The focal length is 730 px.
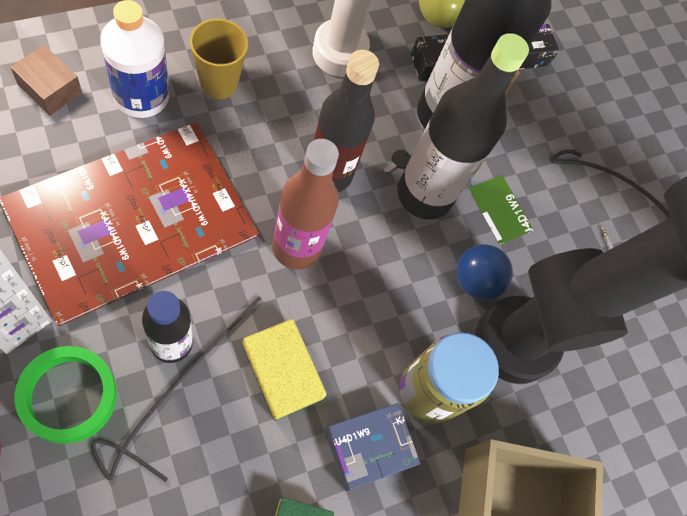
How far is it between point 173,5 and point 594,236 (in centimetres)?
64.1

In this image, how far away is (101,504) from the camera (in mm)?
753

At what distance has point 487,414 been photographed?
2.803ft

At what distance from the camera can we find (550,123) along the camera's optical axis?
1.019 meters

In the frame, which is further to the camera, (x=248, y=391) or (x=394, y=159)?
(x=394, y=159)

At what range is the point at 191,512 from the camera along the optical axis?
2.507 ft

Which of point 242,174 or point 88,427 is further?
point 242,174

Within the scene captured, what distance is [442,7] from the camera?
994 millimetres

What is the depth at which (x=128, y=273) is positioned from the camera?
836 millimetres

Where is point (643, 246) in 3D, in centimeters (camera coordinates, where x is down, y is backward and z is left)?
(-1.0, -63.1, -25.8)

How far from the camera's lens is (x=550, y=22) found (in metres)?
1.085

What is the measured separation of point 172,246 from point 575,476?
20.59 inches

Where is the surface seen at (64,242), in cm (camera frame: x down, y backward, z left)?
(-1.8, -83.7, 31.8)

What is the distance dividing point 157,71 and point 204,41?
8.8 cm

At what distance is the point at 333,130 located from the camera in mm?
796

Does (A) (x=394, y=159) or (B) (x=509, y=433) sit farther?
(A) (x=394, y=159)

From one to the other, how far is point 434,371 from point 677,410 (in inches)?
14.43
